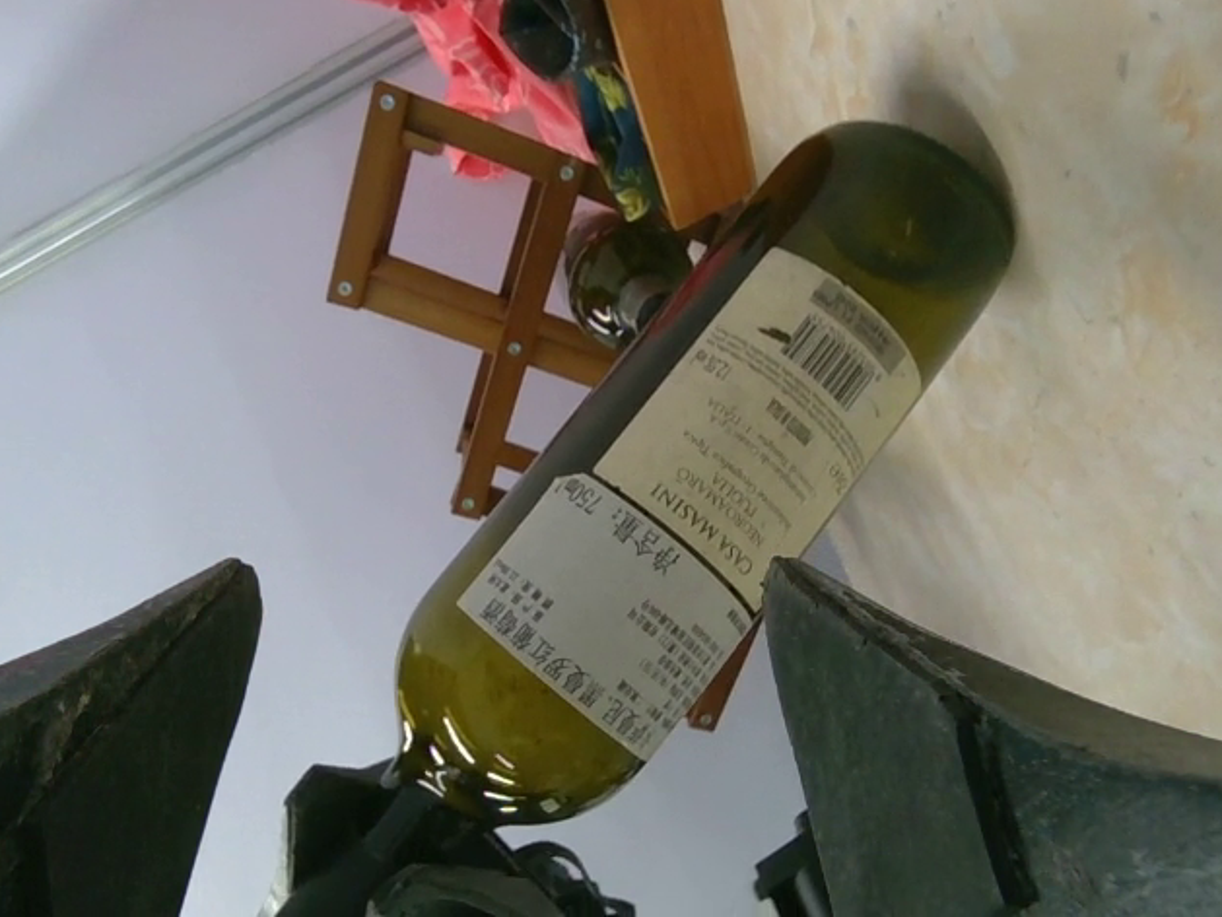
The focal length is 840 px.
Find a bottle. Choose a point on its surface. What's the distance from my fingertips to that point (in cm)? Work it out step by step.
Where the fingertips would meet: pixel (512, 572), depth ≈ 14.9 cm
Bottle: pixel (583, 616), depth ≈ 19.7 cm
Ahead = object depth - fingertip depth = 19.7 - 14.9 = 4.8 cm
Right of the fingertips ≈ 1.5 cm
Down from the fingertips ≈ 1.7 cm
Distance = √(ahead² + right² + down²) = √(4.8² + 1.5² + 1.7²) = 5.3 cm
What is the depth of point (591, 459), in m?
0.211
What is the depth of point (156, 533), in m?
0.864
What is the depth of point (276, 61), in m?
0.805
